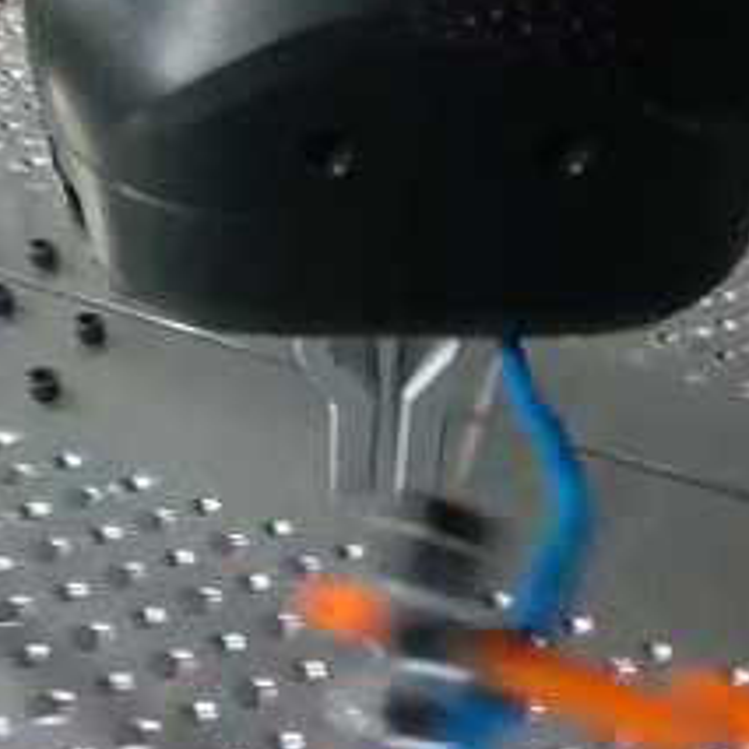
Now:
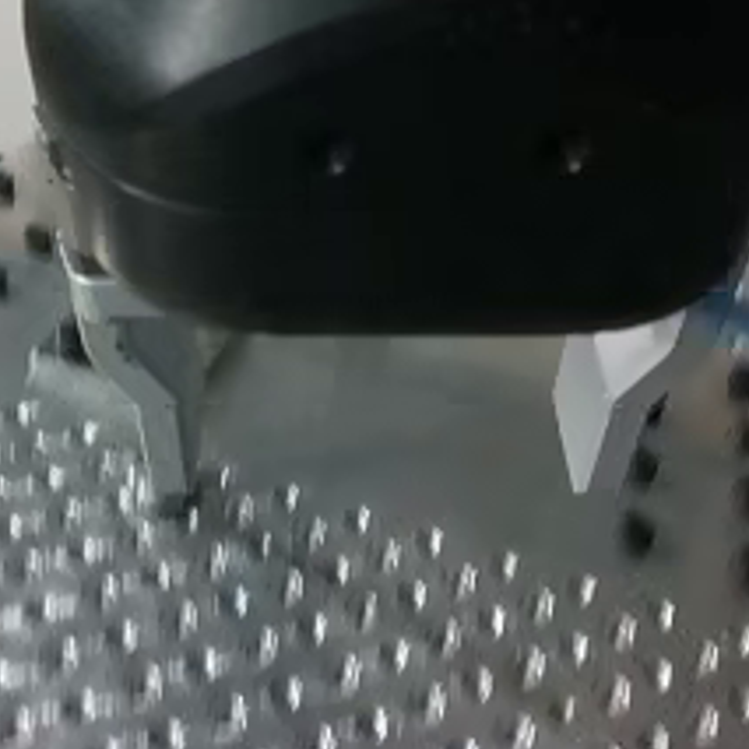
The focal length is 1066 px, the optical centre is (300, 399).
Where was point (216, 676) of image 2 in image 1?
out of view
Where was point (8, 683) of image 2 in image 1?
out of view
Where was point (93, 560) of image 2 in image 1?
out of view
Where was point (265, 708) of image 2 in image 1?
out of view
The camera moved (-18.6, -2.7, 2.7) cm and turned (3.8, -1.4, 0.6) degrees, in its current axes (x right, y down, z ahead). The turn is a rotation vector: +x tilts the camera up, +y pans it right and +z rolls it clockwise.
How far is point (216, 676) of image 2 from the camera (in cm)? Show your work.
Match in image 1: out of view, so can't triangulate
Depth ≈ 24.0 cm
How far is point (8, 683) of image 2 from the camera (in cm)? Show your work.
Match in image 1: out of view, so can't triangulate
Depth ≈ 23.2 cm
